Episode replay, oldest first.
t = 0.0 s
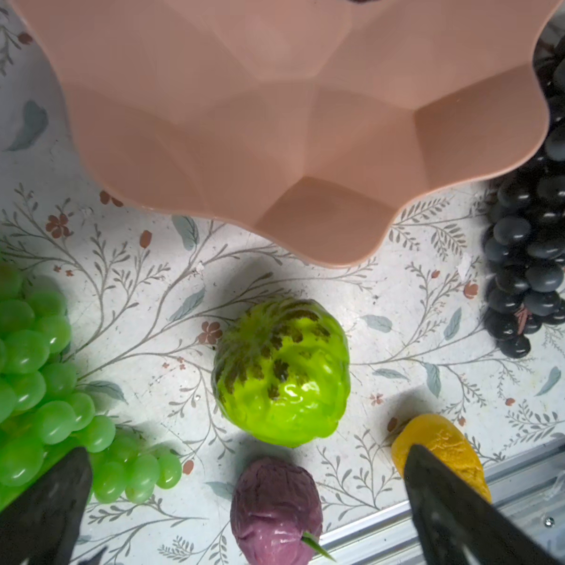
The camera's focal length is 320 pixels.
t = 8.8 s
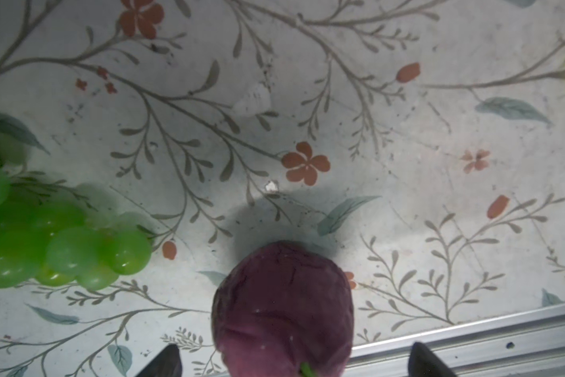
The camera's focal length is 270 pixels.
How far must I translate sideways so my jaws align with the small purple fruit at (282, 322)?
left 0.3 centimetres
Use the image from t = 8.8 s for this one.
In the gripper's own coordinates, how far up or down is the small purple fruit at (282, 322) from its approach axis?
up 1.6 centimetres
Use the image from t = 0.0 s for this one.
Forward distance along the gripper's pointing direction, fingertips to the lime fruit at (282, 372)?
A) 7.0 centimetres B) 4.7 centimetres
B
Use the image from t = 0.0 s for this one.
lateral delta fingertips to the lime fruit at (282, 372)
right 1.7 centimetres
